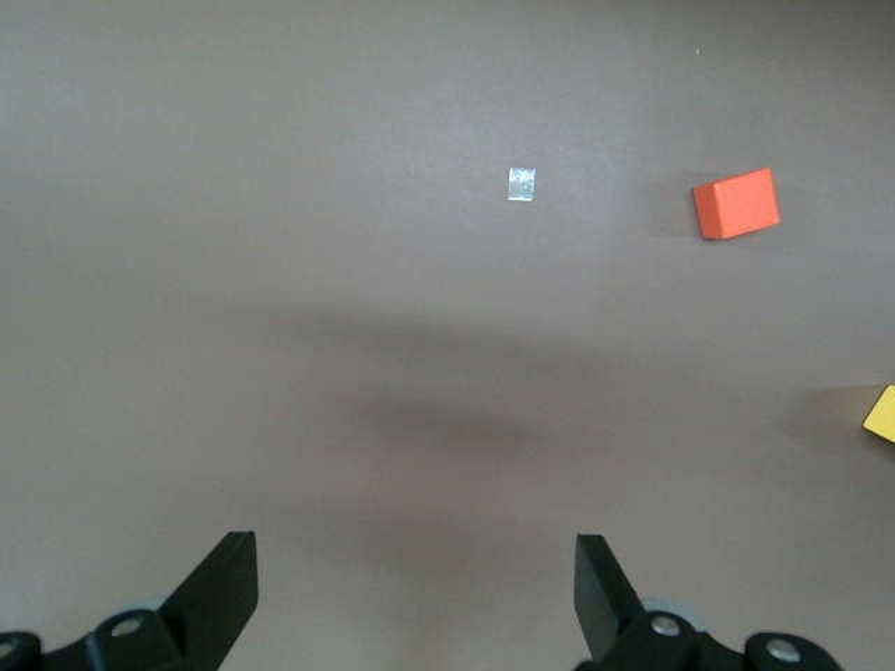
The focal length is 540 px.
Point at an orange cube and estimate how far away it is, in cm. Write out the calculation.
Position in the image: (734, 206)
Endpoints: (730, 176), (744, 232)
Span in the image = √((744 - 730)² + (232 - 176)²) = 58 px
Physical span ≈ 5.0 cm
Depth = focal length × physical span / span in the image = 540 × 5.0 / 58 = 46.6 cm
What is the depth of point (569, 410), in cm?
55.9
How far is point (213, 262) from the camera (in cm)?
54.6
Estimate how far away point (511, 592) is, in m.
0.607
